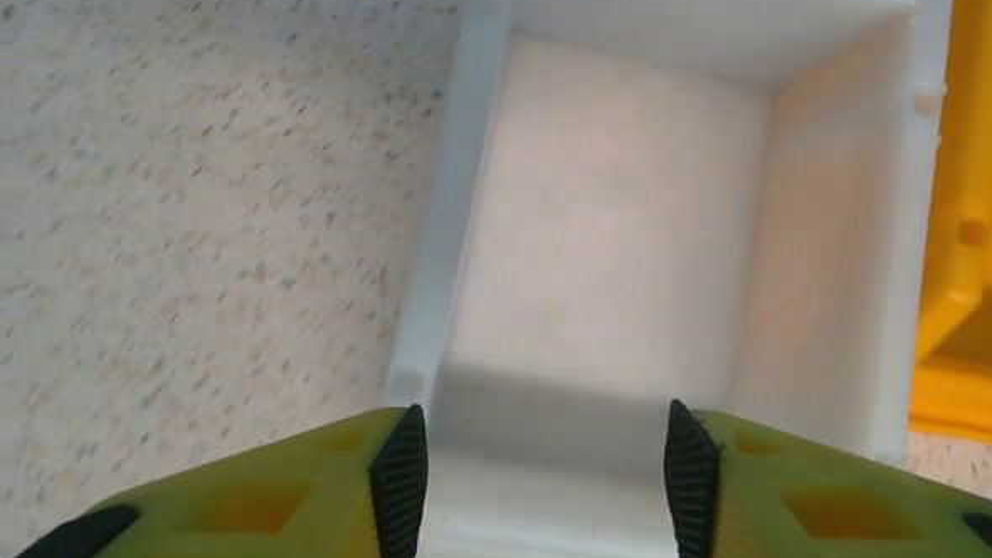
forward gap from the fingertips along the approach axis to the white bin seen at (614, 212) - 0.135 m
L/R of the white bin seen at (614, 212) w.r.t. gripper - Right
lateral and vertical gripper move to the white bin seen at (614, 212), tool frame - 0.023 m to the right / 0.034 m down
